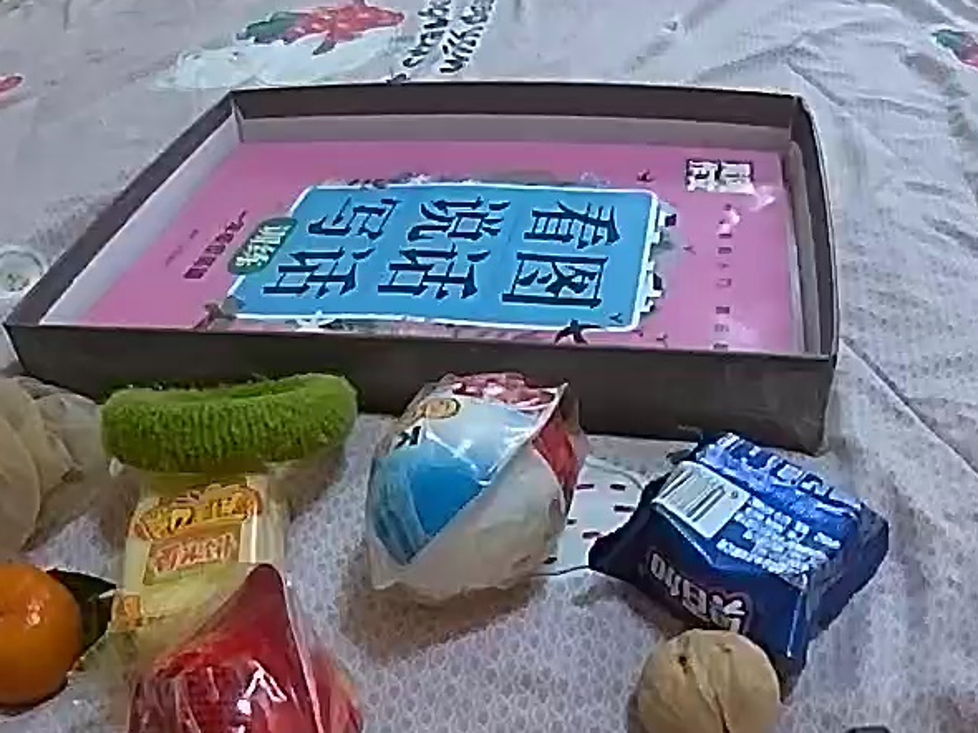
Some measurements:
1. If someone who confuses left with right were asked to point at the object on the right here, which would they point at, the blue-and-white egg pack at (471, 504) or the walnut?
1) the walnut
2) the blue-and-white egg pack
2)
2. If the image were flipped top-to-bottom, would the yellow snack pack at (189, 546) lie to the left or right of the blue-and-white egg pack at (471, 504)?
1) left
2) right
1)
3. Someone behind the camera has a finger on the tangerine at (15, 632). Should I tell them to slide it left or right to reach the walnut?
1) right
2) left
1)
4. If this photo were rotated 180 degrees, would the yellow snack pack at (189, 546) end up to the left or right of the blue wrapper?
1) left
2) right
2)
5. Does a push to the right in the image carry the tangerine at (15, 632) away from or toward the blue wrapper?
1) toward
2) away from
1)
